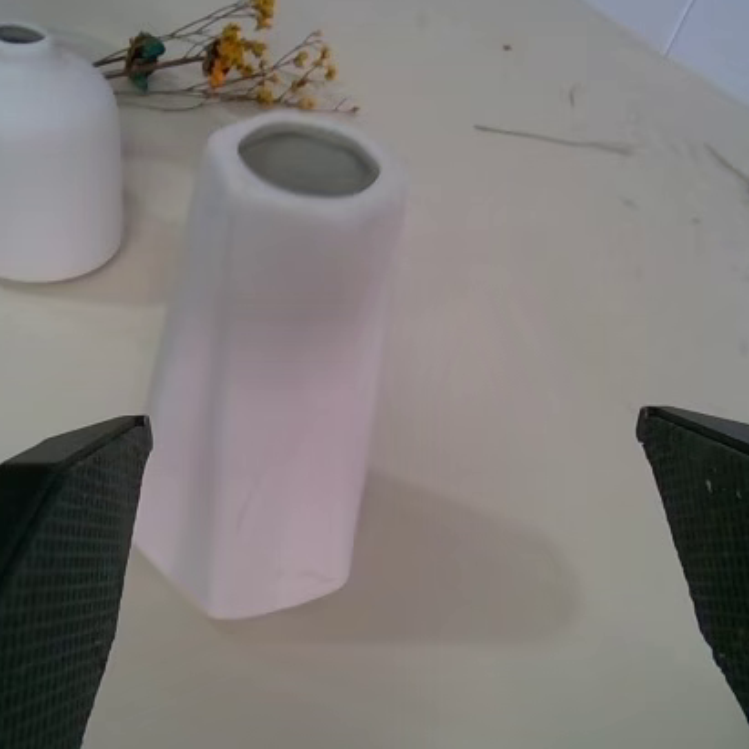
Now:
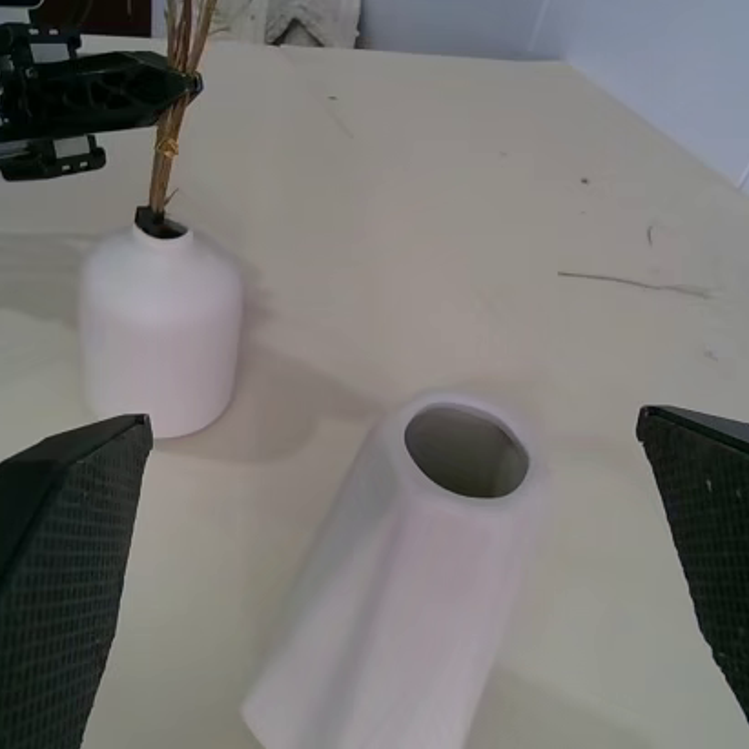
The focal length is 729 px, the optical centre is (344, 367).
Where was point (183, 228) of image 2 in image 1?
[39, 35]
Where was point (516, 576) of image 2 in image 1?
[373, 304]
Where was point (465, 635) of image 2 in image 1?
[326, 376]
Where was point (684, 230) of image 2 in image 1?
[607, 94]
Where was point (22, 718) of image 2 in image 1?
on the gripper
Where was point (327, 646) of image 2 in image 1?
[190, 416]
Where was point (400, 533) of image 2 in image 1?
[238, 249]
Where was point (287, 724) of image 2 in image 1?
[167, 522]
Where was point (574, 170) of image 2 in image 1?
[497, 40]
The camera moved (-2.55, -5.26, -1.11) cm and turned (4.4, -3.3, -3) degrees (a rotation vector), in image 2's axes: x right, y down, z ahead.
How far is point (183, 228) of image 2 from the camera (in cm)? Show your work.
In image 1: (39, 35)
Lens distortion: small
With the camera's turn undone = (39, 35) rotated by (-4.4, 3.3, 3) degrees = (111, 93)
Shift in y = 93 - 228 = -135 px
Pixels from centre = 93 - 367 = -274 px
Depth = (focal length × move down - pixels from centre × move ahead) / shift = (729 × (-5.26) - (-274) × (-1.11)) / (-135) = (-3834.54 - 304.14) / (-135) = -4138.68 / (-135) = 30.7 cm
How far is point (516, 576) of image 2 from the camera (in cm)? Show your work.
In image 1: (373, 304)
Lens distortion: small
With the camera's turn undone = (373, 304) rotated by (-4.4, 3.3, 3) degrees = (417, 363)
Shift in y = 363 - 576 = -213 px
Pixels from centre = 363 - 367 = -4 px
Depth = (focal length × move down - pixels from centre × move ahead) / shift = (729 × (-5.26) - (-4) × (-1.11)) / (-213) = (-3834.54 - 4.44) / (-213) = -3838.98 / (-213) = 18.0 cm
